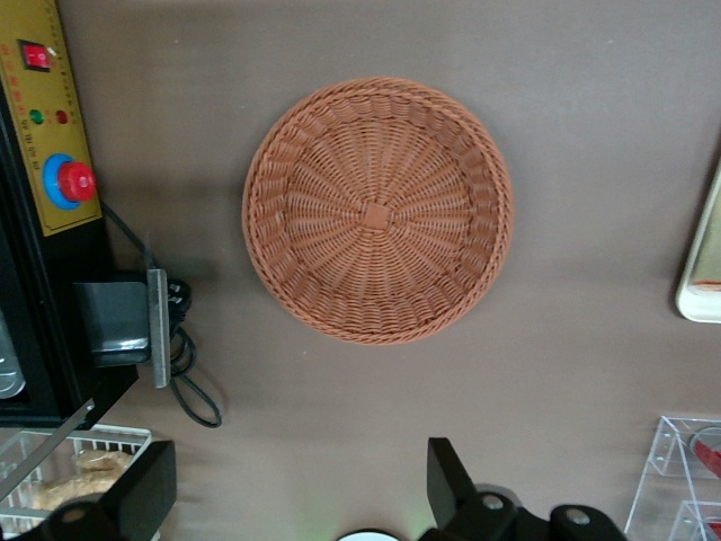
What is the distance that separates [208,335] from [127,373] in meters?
0.118

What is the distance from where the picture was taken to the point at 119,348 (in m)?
0.535

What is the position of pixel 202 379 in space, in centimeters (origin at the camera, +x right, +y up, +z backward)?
(-23.0, -14.7, -62.2)

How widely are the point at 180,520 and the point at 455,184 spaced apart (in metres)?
0.686

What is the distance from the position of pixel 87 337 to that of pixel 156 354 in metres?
0.079

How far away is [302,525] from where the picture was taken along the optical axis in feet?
2.317

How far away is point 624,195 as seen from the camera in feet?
1.664

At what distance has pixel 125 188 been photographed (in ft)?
1.749

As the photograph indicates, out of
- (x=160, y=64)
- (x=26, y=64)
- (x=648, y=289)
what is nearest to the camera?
(x=26, y=64)

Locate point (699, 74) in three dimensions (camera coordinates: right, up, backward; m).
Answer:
(0.356, 0.213, -0.462)

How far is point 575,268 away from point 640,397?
219 mm

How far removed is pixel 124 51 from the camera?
0.481m

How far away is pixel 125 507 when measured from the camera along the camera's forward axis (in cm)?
10.9

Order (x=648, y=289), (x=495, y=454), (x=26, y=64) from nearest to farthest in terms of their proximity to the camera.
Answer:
1. (x=26, y=64)
2. (x=648, y=289)
3. (x=495, y=454)

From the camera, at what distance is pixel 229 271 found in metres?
0.563

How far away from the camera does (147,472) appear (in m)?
0.120

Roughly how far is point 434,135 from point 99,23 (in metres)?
0.384

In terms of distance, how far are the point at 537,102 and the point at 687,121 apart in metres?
0.166

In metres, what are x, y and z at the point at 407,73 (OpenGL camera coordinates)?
(0.048, 0.221, -0.475)

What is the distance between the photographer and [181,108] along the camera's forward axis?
0.498 meters

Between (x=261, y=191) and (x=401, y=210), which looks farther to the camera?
(x=401, y=210)

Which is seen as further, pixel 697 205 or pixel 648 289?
pixel 648 289

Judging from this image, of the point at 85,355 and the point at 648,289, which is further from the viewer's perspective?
the point at 648,289
